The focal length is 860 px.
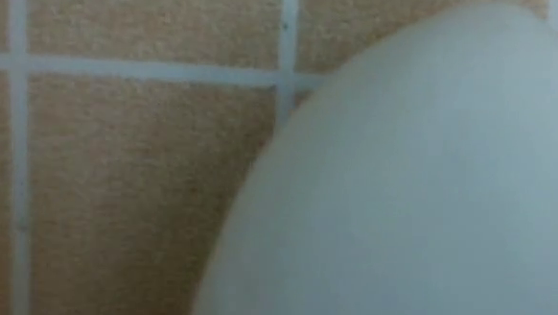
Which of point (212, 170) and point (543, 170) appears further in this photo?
point (212, 170)

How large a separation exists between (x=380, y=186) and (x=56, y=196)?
0.066 m

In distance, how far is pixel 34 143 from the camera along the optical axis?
0.141 m

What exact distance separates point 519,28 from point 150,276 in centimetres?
7.1

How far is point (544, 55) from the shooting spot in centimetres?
10.4

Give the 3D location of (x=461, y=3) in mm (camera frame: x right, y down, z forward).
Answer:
(28, -23, 130)

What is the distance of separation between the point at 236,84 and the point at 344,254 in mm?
50

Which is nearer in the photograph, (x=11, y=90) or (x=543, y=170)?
(x=543, y=170)

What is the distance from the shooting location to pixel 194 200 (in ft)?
0.456

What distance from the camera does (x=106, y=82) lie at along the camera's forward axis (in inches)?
5.46

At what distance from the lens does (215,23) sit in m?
0.135

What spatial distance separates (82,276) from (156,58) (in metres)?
0.037

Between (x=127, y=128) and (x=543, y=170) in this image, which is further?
(x=127, y=128)

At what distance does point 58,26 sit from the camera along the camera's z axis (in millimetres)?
139

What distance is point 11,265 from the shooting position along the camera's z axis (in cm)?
14.4

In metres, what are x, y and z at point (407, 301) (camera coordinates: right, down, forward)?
(0.014, 0.015, 0.090)

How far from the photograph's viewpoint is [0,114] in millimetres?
142

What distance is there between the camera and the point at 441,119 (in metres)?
0.097

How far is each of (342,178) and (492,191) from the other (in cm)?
1.7

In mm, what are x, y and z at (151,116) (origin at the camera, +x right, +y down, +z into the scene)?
(-20, -6, 138)
